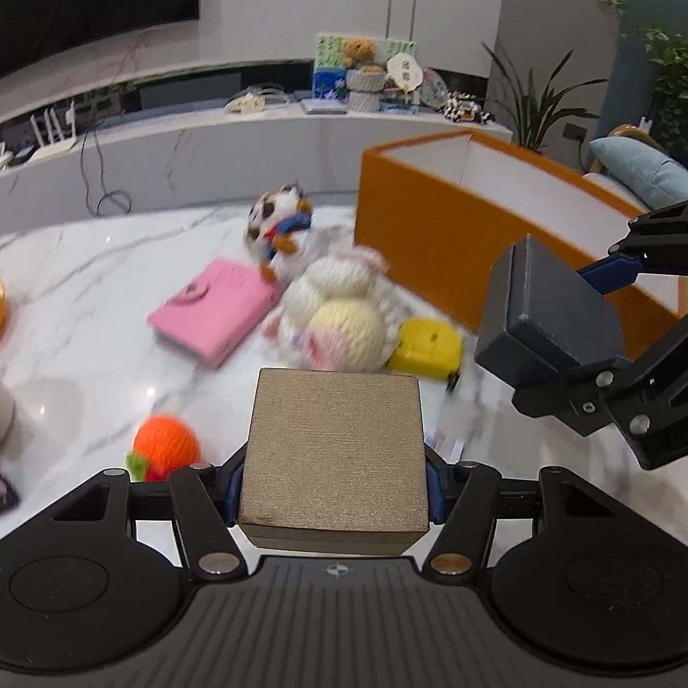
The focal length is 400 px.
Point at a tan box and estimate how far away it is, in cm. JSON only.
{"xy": [332, 450], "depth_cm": 12.1}
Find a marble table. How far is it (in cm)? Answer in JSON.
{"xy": [81, 275], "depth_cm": 36.7}
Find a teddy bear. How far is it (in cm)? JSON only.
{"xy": [360, 52], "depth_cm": 113.0}
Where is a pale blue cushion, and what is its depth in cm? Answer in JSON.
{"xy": [648, 169], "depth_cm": 58.1}
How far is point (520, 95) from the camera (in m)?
1.305
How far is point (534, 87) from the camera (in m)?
1.280
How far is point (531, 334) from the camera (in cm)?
13.8
